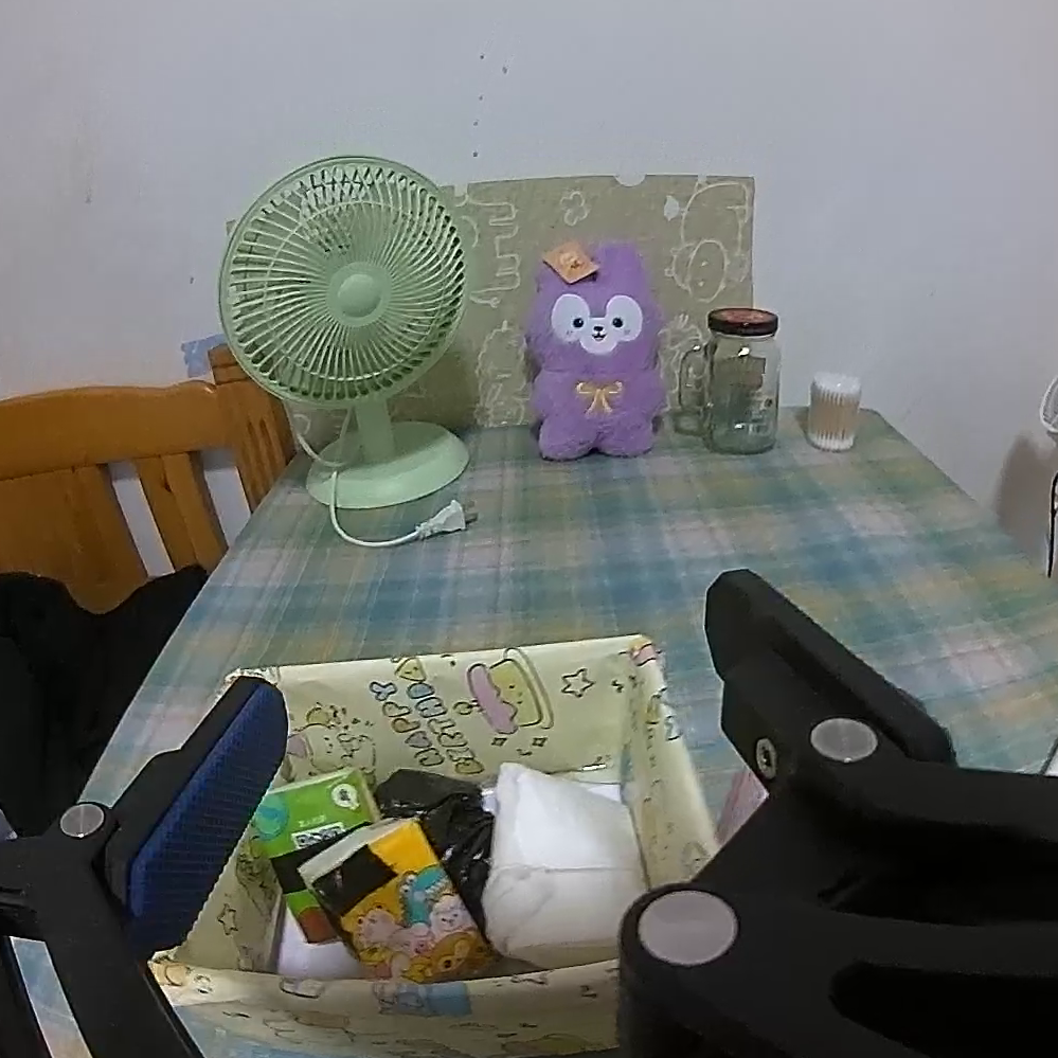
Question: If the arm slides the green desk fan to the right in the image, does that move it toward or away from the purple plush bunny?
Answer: toward

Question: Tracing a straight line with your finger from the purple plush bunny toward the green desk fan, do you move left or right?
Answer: left

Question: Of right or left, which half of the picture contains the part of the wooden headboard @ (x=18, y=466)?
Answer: left

